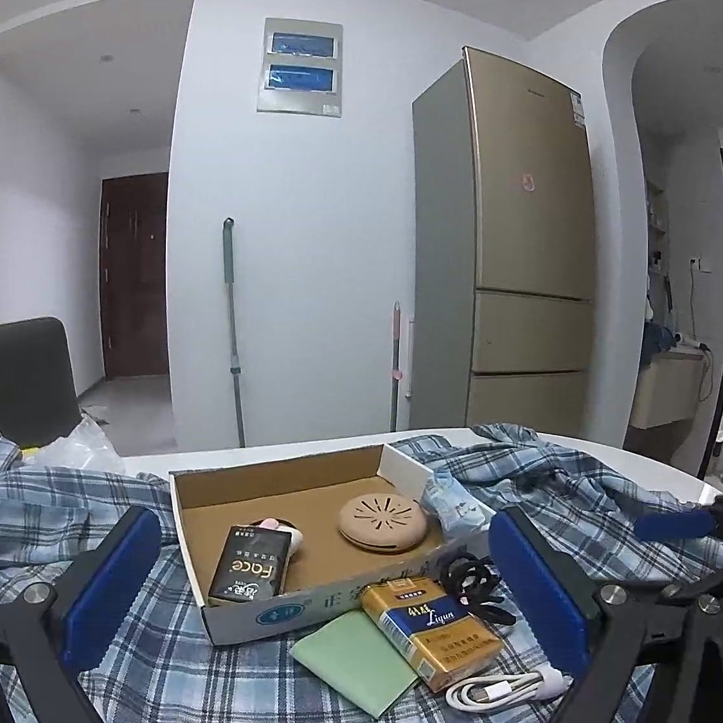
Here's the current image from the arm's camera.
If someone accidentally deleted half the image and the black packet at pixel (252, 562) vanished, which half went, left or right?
Left

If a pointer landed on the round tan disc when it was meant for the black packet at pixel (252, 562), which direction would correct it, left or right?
Left

